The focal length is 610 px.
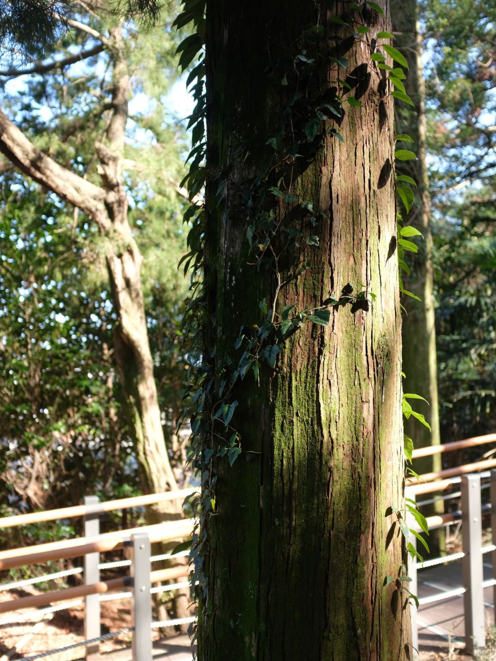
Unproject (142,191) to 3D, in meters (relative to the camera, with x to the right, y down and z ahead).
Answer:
(-1.10, -1.45, 6.35)

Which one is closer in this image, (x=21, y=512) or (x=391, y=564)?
(x=391, y=564)

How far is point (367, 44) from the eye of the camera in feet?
4.72

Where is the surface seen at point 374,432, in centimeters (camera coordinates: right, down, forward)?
(29, 23, 140)

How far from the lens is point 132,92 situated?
596 centimetres

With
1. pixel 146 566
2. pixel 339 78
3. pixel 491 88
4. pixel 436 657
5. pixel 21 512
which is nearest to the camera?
pixel 339 78

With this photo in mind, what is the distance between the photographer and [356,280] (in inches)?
55.2

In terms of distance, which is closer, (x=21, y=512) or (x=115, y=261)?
(x=115, y=261)

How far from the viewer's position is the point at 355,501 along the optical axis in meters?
1.36

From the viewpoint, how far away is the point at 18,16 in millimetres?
2822

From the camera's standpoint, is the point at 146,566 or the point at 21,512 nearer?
the point at 146,566

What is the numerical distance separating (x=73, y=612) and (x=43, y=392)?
85.0 inches

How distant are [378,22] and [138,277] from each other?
4.13 meters

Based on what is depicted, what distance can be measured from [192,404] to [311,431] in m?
0.46

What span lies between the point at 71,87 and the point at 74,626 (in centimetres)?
487

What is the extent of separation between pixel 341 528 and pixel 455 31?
6.73m

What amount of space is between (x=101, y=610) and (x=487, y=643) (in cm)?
378

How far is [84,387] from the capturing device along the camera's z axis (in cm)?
625

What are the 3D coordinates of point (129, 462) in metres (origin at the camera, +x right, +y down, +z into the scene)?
(-1.30, 1.45, 6.64)

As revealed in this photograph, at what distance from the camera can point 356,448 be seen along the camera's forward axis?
1.37 meters

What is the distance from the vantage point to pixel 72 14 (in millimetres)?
5020

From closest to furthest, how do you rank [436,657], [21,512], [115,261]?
[436,657], [115,261], [21,512]

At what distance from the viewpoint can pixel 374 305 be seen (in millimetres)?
1420
